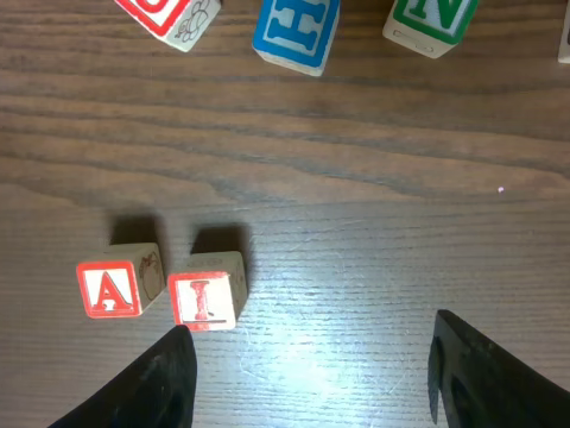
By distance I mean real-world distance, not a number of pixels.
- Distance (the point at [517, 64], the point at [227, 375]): 225 millimetres.
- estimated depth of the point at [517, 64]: 175 millimetres.
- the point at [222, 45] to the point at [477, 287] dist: 180 millimetres.
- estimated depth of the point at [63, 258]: 225 millimetres.
